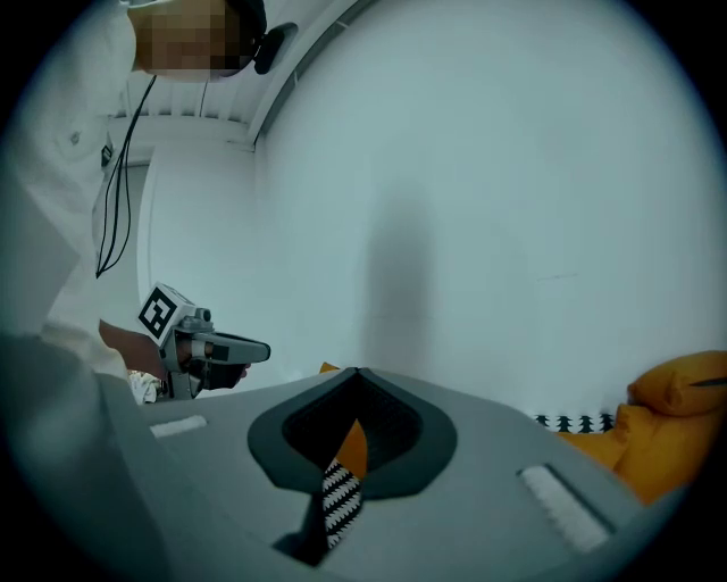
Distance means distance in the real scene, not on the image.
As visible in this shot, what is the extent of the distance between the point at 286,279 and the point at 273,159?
1051 millimetres

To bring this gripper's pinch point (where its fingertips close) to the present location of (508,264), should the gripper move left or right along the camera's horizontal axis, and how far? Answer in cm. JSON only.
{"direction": "right", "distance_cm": 34.3}

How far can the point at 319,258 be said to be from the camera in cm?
82.9

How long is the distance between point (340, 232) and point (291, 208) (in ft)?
1.75

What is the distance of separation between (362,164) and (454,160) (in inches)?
13.56

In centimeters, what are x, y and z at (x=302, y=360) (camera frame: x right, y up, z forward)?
(-43.7, -53.8, 117.5)

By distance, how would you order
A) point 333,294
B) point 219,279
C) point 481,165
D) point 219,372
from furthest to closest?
point 219,279
point 333,294
point 481,165
point 219,372

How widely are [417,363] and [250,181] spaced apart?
197.5cm

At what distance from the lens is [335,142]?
648 mm

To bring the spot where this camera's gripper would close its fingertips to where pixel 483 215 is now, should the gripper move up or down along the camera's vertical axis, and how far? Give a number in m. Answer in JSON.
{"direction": "up", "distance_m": 0.227}

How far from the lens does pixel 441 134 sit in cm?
36.2

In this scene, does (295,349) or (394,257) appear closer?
(394,257)

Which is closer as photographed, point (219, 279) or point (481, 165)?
point (481, 165)

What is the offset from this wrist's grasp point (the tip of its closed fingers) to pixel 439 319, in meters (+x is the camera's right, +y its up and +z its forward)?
(0.228, -0.039, 0.359)

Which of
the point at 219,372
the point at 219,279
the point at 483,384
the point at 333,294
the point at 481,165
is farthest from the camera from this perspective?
the point at 219,279

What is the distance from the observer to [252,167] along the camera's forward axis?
4.459 feet

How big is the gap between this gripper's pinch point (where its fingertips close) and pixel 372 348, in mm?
599

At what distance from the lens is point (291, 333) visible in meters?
1.24

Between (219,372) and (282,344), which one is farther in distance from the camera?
(282,344)

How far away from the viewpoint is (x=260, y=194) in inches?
51.52

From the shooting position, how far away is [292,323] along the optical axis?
1192mm

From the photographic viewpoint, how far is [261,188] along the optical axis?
1.30 metres

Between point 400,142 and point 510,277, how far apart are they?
0.51 m

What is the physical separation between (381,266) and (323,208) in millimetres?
431

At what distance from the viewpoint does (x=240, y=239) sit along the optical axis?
4.086 ft

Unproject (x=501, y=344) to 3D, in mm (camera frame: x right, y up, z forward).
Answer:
(349, -143, 350)

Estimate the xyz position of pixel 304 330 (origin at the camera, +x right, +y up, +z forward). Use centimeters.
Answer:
(-36.5, -27.1, 105.2)
